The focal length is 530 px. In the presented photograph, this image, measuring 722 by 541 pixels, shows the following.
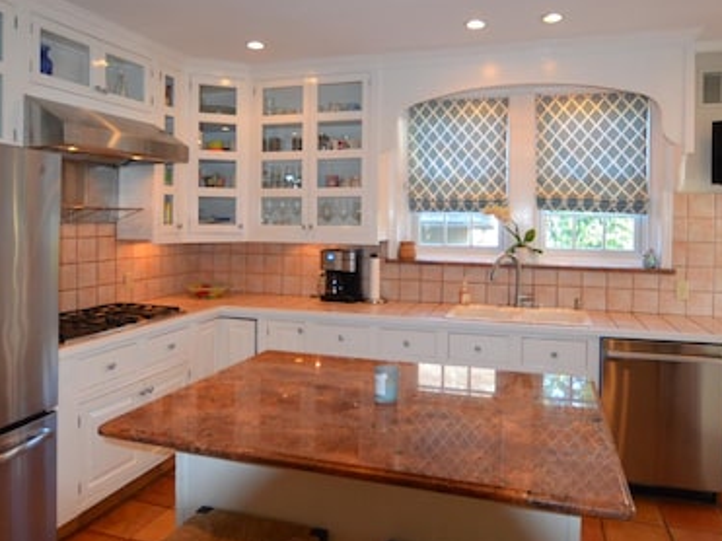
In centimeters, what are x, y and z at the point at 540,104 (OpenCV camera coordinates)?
(118, -110, 334)

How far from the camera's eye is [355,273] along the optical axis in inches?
142

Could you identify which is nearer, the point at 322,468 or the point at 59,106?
the point at 322,468

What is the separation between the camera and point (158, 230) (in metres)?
3.33

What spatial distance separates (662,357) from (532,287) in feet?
2.90

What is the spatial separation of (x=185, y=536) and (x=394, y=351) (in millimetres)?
1874

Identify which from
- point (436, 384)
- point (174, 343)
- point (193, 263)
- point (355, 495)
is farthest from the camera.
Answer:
point (193, 263)

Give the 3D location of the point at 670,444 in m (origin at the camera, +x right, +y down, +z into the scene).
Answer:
(1.60, 0.88, 2.80)

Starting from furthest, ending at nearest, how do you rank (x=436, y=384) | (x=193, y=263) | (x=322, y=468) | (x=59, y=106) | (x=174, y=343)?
(x=193, y=263), (x=174, y=343), (x=59, y=106), (x=436, y=384), (x=322, y=468)

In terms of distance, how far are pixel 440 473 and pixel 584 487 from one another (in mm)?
299

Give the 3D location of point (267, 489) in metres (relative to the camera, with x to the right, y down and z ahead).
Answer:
(-0.27, 0.63, 1.62)

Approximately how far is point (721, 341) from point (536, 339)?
885 mm

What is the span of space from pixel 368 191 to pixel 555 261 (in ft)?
4.34

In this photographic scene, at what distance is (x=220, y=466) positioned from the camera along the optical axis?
5.39 ft

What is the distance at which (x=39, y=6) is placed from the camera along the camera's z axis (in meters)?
2.42

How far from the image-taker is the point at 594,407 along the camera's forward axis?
5.51ft

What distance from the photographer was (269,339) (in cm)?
340

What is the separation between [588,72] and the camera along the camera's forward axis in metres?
2.99

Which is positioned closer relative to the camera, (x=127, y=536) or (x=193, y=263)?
(x=127, y=536)

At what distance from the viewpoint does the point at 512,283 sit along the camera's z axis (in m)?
3.48

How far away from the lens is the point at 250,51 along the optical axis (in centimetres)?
329

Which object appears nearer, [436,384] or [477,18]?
[436,384]

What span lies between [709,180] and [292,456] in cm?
306
